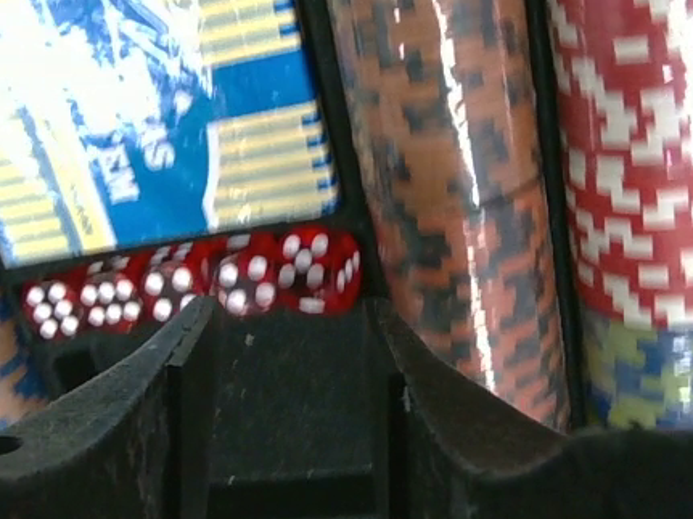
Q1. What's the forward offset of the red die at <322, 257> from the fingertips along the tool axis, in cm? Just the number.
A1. 2

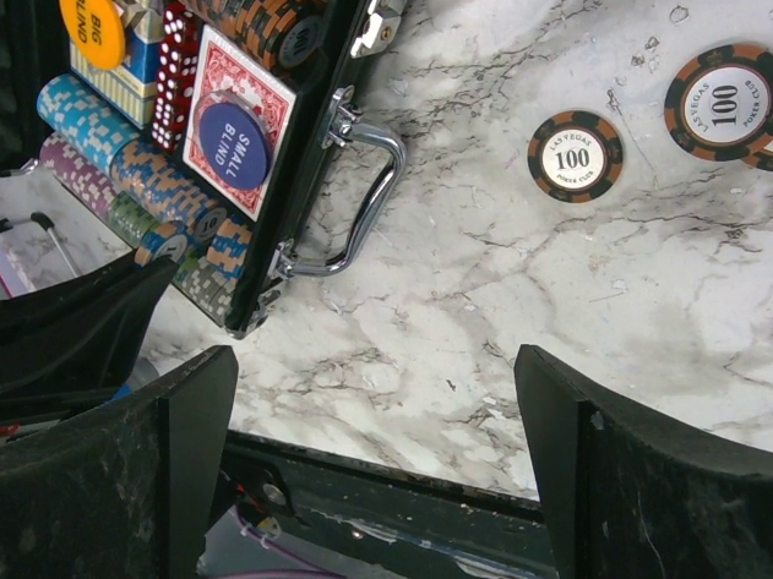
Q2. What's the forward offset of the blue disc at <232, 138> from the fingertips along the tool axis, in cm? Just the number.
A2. 16

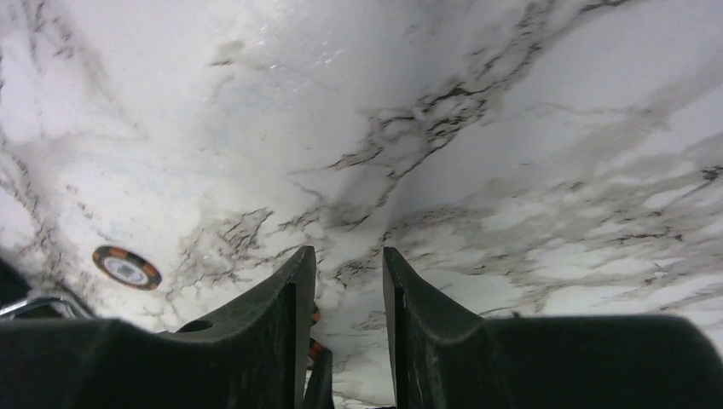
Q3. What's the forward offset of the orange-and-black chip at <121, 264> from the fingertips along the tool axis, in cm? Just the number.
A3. 3

